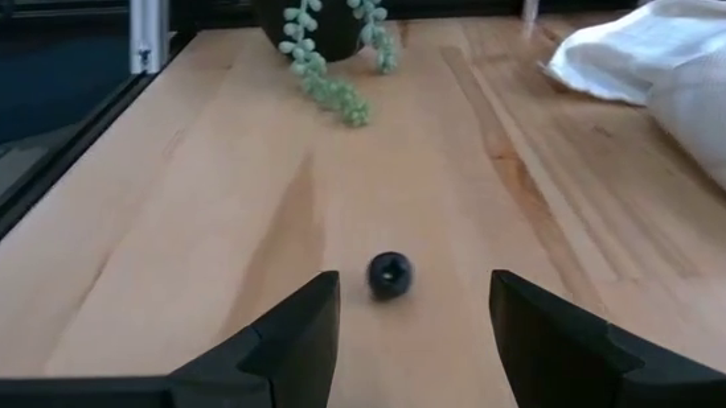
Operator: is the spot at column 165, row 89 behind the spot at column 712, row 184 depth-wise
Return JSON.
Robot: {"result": true}
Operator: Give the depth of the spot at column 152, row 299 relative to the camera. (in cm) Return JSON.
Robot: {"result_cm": 14.9}
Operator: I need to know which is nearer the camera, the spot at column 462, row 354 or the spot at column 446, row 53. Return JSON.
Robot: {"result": "spot at column 462, row 354"}
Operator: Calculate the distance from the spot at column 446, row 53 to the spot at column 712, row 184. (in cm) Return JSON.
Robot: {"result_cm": 20.3}
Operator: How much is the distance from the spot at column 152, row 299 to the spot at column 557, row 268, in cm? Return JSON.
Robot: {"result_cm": 14.2}
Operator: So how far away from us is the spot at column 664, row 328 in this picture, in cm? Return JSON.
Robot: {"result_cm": 12.6}
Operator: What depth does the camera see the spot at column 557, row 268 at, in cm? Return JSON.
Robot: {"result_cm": 14.9}
